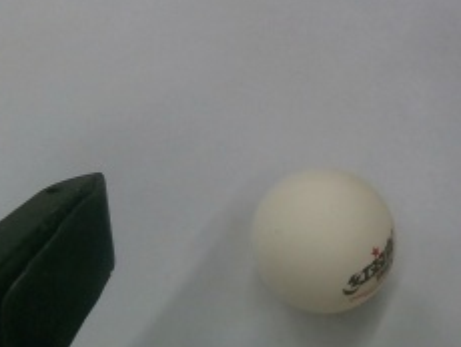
Does the small white plastic ping-pong ball fit in 2cm of space side to side?
A: No
B: Yes
A
